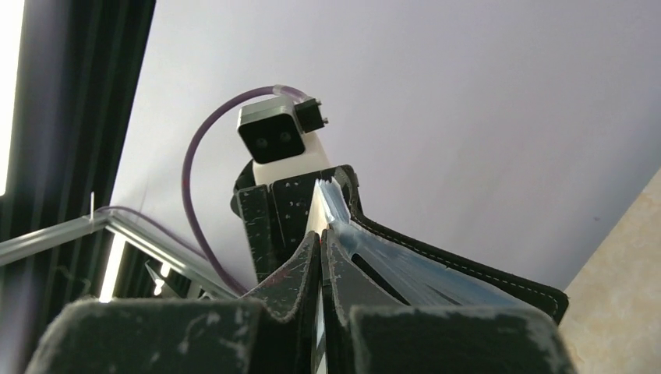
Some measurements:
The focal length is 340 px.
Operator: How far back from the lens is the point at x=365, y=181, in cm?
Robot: 65.1 centimetres
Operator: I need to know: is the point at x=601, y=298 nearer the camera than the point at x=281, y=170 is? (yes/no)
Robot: no
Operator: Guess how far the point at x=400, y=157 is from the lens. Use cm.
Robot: 62.0 centimetres
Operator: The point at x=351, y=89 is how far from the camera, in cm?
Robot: 61.5 centimetres
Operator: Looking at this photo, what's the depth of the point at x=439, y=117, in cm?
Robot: 58.5 centimetres
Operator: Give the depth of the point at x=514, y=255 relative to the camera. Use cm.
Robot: 60.5 centimetres
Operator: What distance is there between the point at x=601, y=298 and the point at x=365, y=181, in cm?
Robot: 39.6 centimetres
